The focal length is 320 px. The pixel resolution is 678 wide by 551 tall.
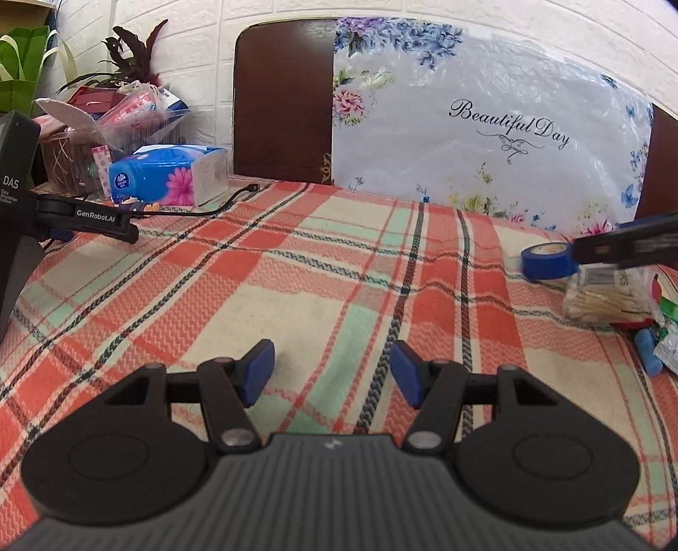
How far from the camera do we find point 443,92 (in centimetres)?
31.3

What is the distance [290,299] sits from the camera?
0.633 ft

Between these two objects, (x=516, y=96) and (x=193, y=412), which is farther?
(x=516, y=96)

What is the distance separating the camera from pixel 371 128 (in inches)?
14.27

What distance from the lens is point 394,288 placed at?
8.11 inches

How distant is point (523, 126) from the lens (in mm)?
298

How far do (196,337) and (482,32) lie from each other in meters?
0.42

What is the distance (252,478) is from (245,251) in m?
0.20

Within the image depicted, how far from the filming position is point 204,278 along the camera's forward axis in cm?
20.6

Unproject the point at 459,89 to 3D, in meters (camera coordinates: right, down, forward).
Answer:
(0.153, -0.217, 0.304)

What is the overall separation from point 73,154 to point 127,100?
0.11 m

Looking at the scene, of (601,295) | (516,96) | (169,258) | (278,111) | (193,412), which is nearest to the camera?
(193,412)

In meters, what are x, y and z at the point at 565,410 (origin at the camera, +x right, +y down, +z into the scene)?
(0.058, 0.034, 0.056)

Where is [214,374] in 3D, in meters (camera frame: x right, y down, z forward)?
(-0.035, 0.030, 0.087)

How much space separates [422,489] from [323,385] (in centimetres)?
9.7

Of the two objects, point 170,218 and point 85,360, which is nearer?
point 85,360

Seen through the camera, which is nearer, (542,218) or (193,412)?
(193,412)

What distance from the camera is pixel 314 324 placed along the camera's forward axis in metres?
0.17

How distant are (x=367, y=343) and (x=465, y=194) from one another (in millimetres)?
288

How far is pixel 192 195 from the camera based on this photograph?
0.993ft

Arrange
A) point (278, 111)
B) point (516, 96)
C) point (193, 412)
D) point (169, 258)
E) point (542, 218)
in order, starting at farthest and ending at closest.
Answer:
1. point (278, 111)
2. point (542, 218)
3. point (516, 96)
4. point (169, 258)
5. point (193, 412)

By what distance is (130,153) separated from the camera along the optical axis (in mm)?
366

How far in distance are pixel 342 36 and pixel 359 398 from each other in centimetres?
39.5
